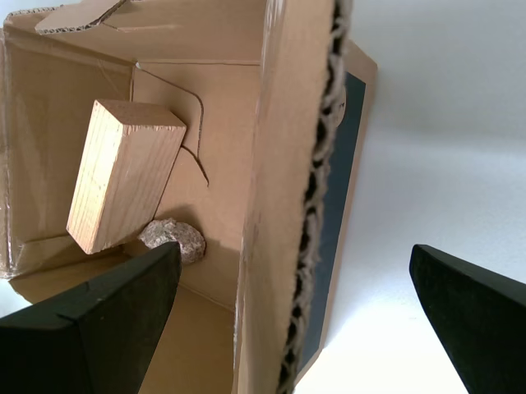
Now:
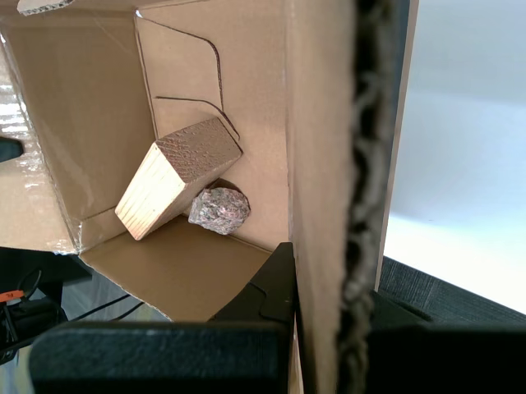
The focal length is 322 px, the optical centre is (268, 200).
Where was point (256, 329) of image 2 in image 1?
on the gripper
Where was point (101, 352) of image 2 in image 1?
on the gripper
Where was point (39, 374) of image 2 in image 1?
on the gripper
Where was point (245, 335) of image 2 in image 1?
on the gripper
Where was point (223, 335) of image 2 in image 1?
on the gripper
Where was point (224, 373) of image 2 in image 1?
on the gripper
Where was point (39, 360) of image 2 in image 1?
on the gripper
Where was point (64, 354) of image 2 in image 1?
on the gripper
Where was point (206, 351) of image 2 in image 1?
on the gripper
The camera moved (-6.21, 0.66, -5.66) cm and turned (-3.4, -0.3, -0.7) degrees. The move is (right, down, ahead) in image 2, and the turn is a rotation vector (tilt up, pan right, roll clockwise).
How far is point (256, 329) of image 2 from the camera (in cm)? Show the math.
Match in image 1: it moves with the camera, so can't triangulate
Depth ≈ 3.5 cm
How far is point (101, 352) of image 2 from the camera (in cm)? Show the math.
Match in image 1: it moves with the camera, so can't triangulate
Depth ≈ 3.5 cm
